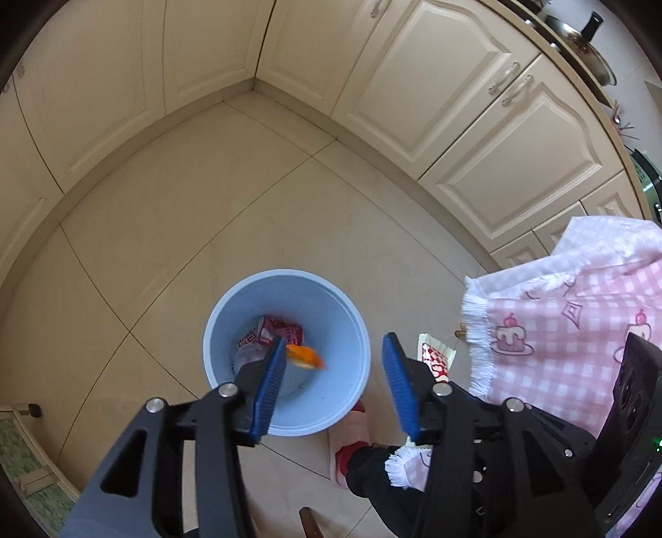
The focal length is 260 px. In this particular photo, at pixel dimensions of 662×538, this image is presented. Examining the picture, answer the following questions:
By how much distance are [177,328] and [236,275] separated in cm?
19.6

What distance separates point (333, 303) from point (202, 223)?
1.470ft

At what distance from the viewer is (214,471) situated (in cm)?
4.4

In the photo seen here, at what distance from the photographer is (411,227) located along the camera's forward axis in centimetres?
86.3

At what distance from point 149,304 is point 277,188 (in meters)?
0.491

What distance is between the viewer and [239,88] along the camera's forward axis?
0.804m

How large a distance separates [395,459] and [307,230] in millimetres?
602

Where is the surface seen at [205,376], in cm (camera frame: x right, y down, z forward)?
(-28.9, 22.5, 49.1)

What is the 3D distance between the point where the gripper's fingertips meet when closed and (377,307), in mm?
591

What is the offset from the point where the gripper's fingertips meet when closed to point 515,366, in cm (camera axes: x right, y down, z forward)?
(20.5, 6.6, 9.0)

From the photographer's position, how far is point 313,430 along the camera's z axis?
308mm

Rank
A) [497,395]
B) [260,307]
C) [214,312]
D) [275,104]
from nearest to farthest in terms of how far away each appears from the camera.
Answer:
[497,395] → [214,312] → [260,307] → [275,104]

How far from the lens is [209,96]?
2.301 feet

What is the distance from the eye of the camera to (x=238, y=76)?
0.730 metres

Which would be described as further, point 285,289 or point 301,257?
point 301,257

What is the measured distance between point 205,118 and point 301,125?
0.382 meters

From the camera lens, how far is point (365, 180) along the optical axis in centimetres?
87.0

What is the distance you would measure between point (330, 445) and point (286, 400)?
0.588 feet

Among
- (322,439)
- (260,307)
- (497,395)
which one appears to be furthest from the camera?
(322,439)

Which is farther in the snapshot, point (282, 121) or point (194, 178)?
point (282, 121)

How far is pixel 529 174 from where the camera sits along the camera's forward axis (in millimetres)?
563

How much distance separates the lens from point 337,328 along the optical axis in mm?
437

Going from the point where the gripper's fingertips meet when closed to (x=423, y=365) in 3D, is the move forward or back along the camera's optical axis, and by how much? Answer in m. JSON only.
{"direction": "back", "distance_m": 0.036}

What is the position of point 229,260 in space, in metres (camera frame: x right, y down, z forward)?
(-0.263, -0.043, 0.606)

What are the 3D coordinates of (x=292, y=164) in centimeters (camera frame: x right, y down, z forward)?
(-13.7, -37.7, 78.6)

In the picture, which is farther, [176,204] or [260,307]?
[176,204]

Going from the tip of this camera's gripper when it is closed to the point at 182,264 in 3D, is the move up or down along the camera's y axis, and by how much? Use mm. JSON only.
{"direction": "up", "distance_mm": 66}
